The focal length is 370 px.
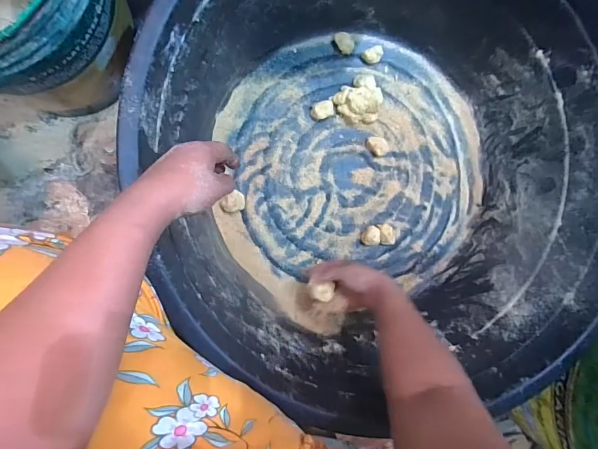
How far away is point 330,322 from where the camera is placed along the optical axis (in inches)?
25.27

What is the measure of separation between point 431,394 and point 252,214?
1.381 feet

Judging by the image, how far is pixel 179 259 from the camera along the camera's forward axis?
1.491ft

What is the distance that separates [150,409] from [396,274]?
0.55m

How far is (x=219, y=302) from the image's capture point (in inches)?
19.49

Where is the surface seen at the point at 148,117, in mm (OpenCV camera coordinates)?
(-174, -123, 410)

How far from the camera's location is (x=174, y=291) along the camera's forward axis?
16.26 inches

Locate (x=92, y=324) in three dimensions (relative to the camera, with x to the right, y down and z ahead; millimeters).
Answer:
(-133, 65, 227)

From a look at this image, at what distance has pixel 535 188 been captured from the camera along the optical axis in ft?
2.17

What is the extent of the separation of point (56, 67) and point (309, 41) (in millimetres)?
432

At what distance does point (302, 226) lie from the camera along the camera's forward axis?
0.70 metres

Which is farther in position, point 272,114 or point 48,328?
point 272,114

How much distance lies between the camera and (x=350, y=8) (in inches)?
24.87

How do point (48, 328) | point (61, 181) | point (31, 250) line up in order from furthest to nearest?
point (61, 181) → point (31, 250) → point (48, 328)

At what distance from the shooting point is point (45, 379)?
200 mm

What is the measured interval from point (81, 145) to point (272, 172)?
34.4 cm

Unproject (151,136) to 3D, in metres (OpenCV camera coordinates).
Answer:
(-0.176, -0.104, 0.424)

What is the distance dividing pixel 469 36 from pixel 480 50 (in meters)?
0.03

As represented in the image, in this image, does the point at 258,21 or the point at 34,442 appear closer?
the point at 34,442

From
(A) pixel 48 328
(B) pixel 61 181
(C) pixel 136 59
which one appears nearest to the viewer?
(A) pixel 48 328

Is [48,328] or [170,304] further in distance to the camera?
[170,304]

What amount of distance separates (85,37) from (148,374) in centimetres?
39.3

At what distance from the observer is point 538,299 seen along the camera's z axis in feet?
1.92
